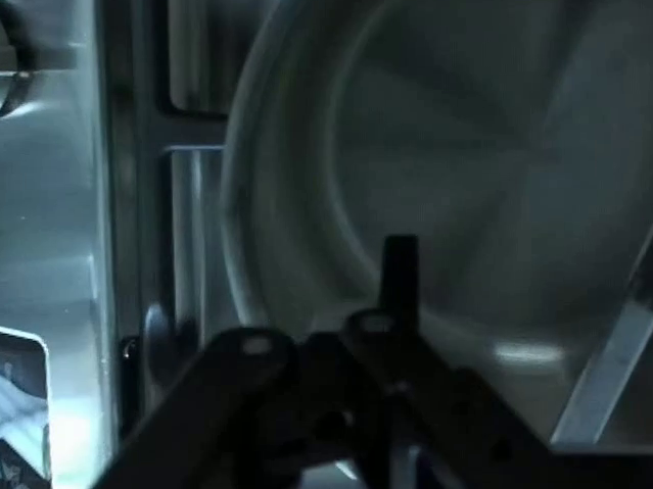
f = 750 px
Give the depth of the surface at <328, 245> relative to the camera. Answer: 26.0 cm
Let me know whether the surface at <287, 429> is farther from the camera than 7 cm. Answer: Yes
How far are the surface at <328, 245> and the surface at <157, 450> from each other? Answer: 16.7 cm
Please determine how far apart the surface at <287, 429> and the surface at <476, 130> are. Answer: 16.9 cm
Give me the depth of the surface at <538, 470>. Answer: 8.2 cm
